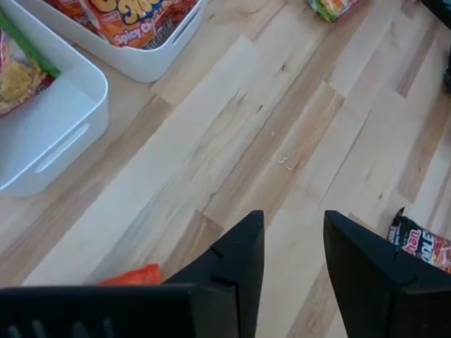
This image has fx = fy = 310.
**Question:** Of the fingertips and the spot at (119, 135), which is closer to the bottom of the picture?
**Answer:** The fingertips.

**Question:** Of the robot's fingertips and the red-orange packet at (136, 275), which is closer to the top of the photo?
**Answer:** The robot's fingertips.

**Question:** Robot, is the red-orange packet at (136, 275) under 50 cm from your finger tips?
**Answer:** Yes.

